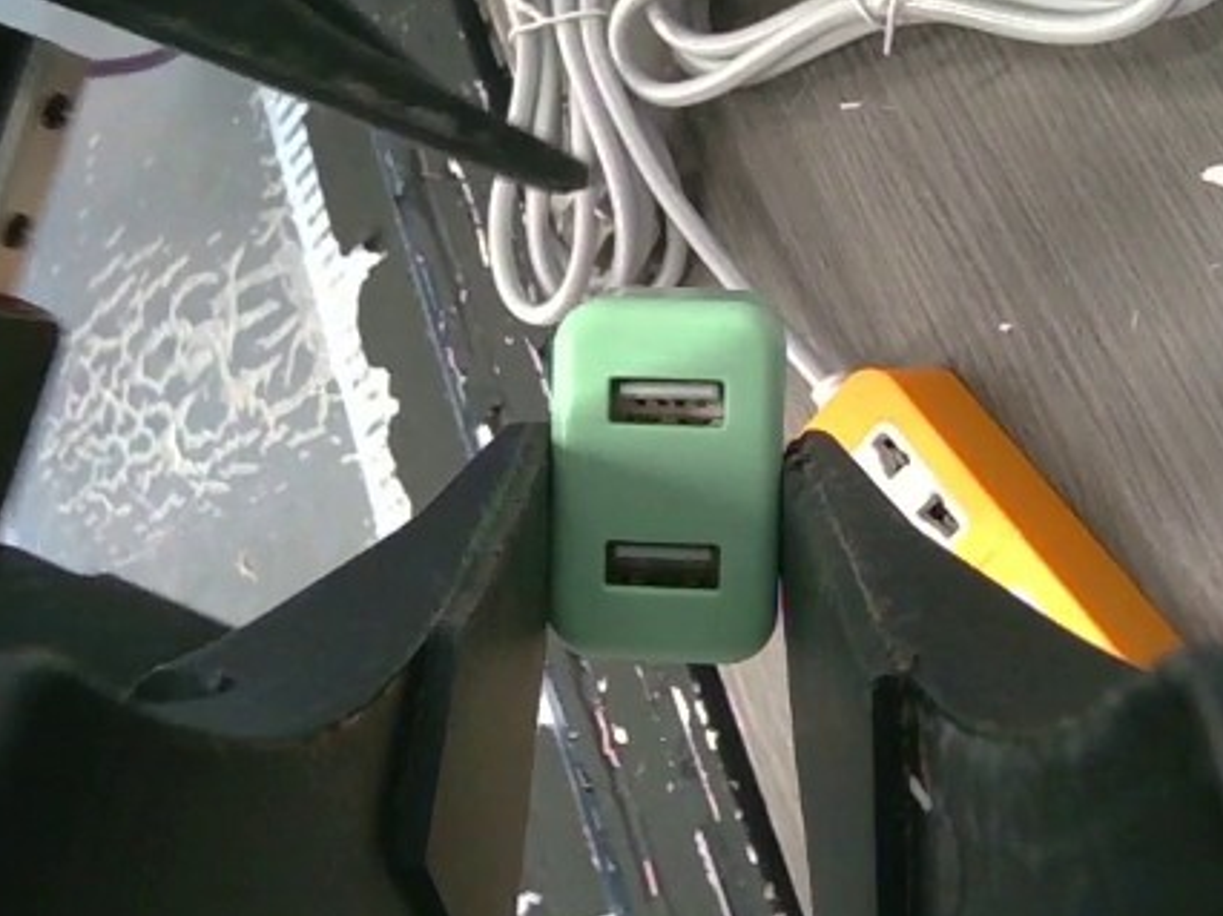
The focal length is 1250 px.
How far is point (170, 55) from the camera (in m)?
0.622
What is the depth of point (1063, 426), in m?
0.299
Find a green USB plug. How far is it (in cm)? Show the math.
Pixel: (664, 357)
Edge pixels: (667, 294), (667, 659)
Apparent size = 659 - 294 = 365 px
Actual size: about 3.9 cm
Distance from the camera = focal length * actual size / apparent size = 1250 * 3.9 / 365 = 13.4 cm
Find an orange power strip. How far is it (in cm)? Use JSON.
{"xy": [911, 423], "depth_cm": 29.0}
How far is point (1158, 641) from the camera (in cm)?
27.0
